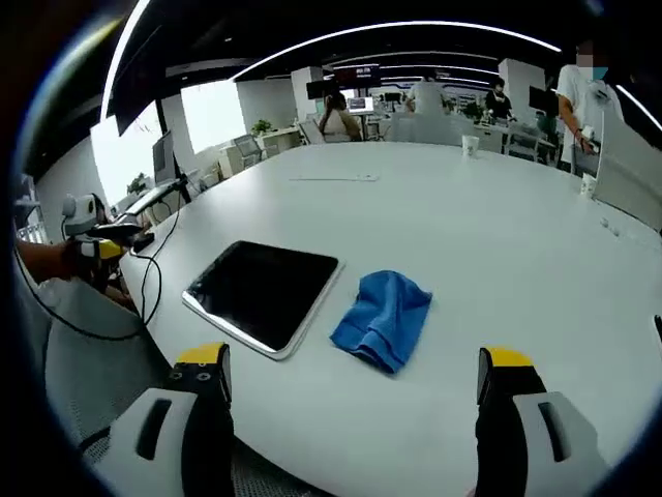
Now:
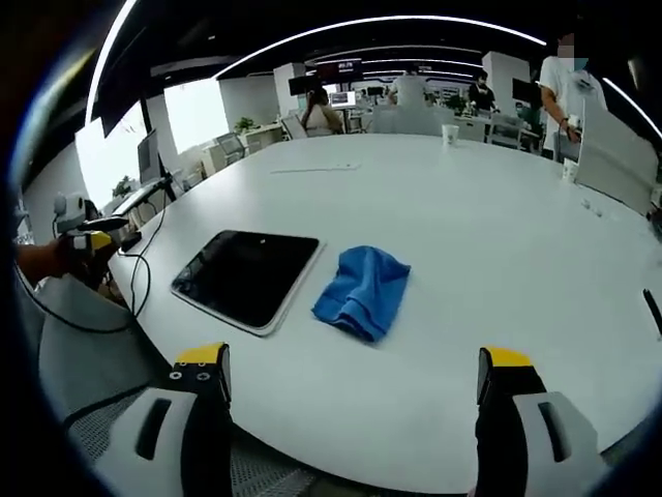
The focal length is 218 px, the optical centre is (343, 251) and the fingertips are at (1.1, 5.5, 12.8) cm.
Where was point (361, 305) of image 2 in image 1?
[382, 338]
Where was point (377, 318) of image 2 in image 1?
[397, 349]
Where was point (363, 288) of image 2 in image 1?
[384, 318]
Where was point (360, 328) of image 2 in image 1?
[380, 360]
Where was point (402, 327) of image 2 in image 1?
[422, 357]
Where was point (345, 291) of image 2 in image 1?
[366, 319]
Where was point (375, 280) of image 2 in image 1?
[397, 308]
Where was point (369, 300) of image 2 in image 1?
[391, 332]
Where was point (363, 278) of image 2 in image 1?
[385, 306]
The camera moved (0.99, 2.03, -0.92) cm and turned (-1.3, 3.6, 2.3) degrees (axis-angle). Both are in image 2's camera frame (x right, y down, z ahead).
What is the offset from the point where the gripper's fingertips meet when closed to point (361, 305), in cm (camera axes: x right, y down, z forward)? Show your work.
In image 1: (382, 338)
Lens distortion: too large to triangulate
Depth ~ 19.1 cm
Right of the camera ~ 1.6 cm
Down from the camera ~ 4.9 cm
From the fingertips = (right, down, depth) - fingertips = (1.6, 4.9, 19.1) - (1.1, 5.5, 12.8) = (0.5, -0.6, 6.3) cm
If I closed now, would that point be between the fingertips? no
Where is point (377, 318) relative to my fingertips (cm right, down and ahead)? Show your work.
In image 1: (397, 349)
Lens distortion: too large to triangulate
Depth ~ 19.2 cm
Right of the camera ~ 3.1 cm
Down from the camera ~ 6.2 cm
From the fingertips = (right, down, depth) - fingertips = (3.1, 6.2, 19.2) - (1.1, 5.5, 12.8) = (2.0, 0.7, 6.4) cm
If I closed now, would that point be between the fingertips? no
